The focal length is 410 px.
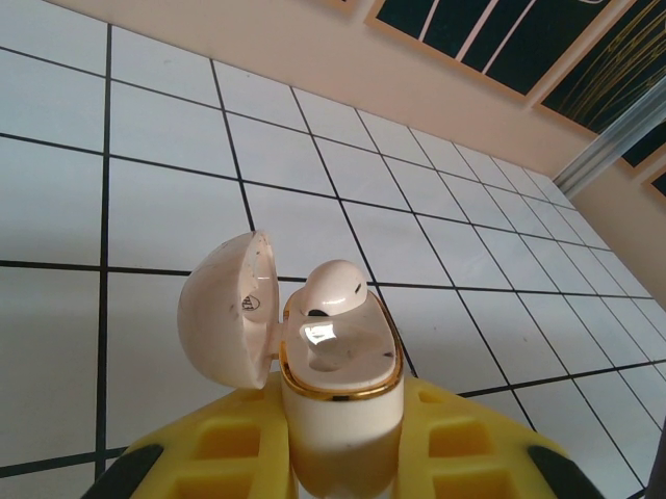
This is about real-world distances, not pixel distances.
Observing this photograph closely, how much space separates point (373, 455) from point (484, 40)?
0.60 m

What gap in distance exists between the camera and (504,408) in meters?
0.32

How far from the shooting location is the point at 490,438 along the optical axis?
0.218ft

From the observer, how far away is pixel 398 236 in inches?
15.97

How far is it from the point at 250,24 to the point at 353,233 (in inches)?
10.26

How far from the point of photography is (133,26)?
410mm

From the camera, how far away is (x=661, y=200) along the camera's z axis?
0.73 metres

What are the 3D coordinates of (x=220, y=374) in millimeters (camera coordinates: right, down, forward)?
(-20, 22, 73)

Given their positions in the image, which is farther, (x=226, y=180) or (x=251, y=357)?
(x=226, y=180)

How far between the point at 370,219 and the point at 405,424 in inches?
13.27

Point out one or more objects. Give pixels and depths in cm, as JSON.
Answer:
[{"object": "cream charging case", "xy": [338, 426], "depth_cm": 6.6}]

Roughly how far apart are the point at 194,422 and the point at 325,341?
0.03 m

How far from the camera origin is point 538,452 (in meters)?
0.06

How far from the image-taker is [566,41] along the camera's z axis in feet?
1.92

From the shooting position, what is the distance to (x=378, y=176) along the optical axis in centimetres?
46.8

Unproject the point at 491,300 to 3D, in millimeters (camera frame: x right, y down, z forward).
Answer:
(162, 50, 415)

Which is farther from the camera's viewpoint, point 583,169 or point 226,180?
point 583,169

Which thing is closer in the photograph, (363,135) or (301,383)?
(301,383)
